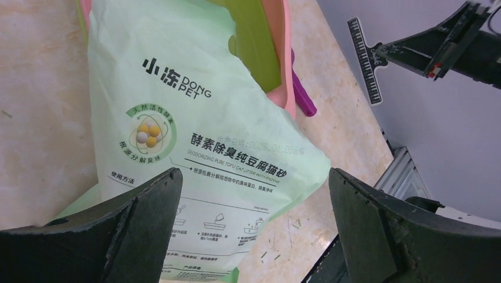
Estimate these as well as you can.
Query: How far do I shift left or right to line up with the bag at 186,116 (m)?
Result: left by 0.062 m
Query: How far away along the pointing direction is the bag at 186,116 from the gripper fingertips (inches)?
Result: 3.4 in
